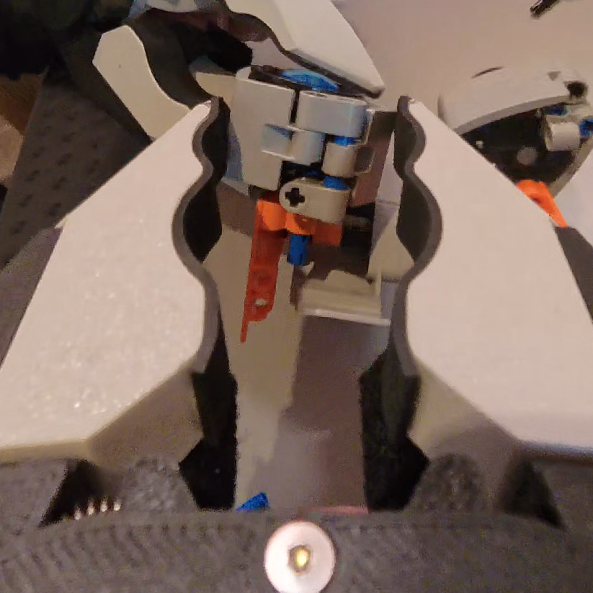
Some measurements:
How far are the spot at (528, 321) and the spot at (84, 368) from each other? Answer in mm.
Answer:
56 mm
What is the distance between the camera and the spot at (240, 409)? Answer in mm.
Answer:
233 mm
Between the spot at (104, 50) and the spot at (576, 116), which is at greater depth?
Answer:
the spot at (104, 50)
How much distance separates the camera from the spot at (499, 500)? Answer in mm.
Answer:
73 mm
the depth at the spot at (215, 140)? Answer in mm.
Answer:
118 mm
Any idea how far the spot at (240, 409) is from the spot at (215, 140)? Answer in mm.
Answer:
136 mm
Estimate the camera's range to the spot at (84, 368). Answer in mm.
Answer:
74 mm
